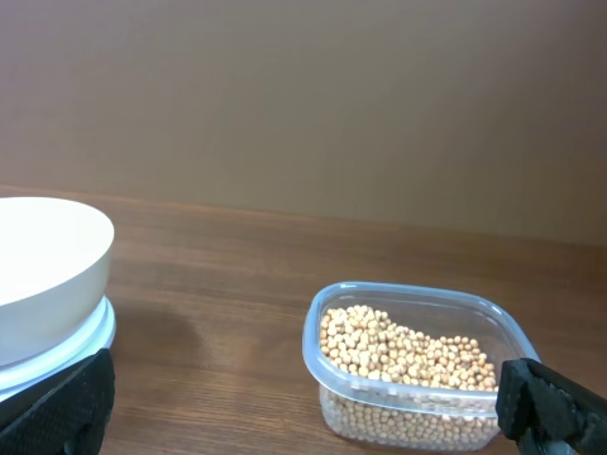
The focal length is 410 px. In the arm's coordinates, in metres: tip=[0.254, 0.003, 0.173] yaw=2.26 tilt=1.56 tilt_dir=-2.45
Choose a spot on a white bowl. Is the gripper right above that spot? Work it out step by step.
White bowl: pixel (12, 252)
Going straight down, the gripper lands: below the image
Error right in the image ≈ -0.255 m
Error up in the image ≈ 0.240 m
Image right, in the arm's axes = (cos(yaw), sin(yaw)) = (cos(2.26), sin(2.26)) = (-0.636, 0.772)
Image up, in the arm's axes = (-sin(yaw), cos(yaw)) = (-0.772, -0.636)
Move = error right · image right + error up · image up = -0.255 · (-0.636, 0.772) + 0.240 · (-0.772, -0.636) = (-0.023, -0.350) m
Target = tip + move = (0.254, 0.003) + (-0.023, -0.350) = (0.231, -0.347) m
Distance to move = √((-0.023)² + (-0.350)²) = 0.351 m
Lined up (within 0.02 m)? 0.351 ≥ 0.02, so no
